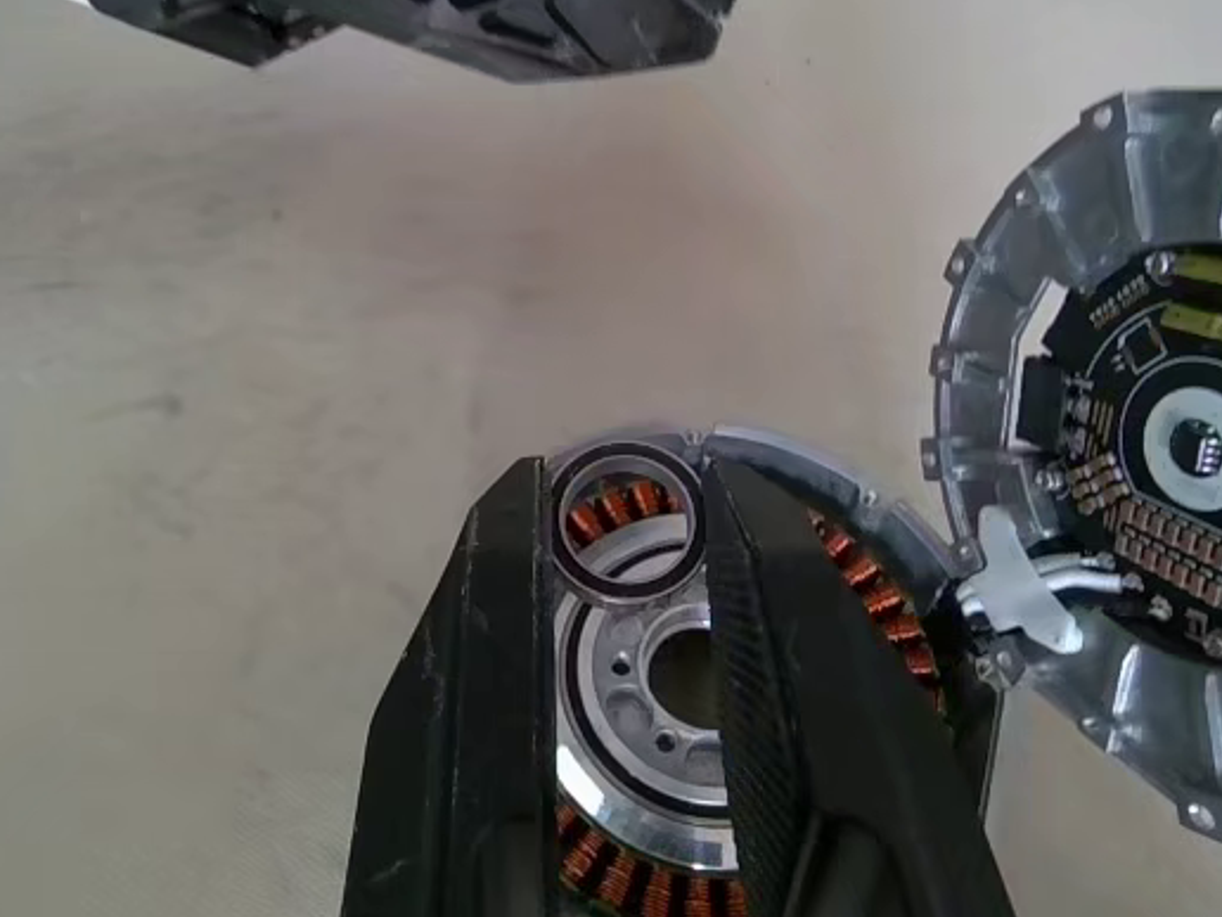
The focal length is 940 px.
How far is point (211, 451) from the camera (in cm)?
21.4
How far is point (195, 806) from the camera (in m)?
0.163
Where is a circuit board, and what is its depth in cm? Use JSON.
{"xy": [1159, 392], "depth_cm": 12.3}
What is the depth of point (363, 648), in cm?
18.2
